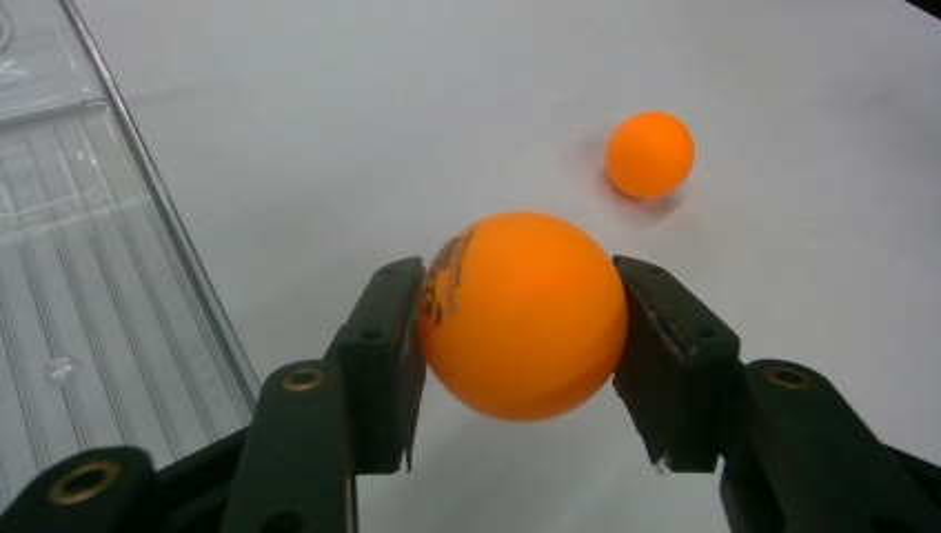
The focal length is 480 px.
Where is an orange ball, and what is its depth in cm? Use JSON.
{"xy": [524, 303], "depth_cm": 7.6}
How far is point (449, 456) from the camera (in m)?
0.158
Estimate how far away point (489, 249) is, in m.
0.081
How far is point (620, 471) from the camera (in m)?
0.165
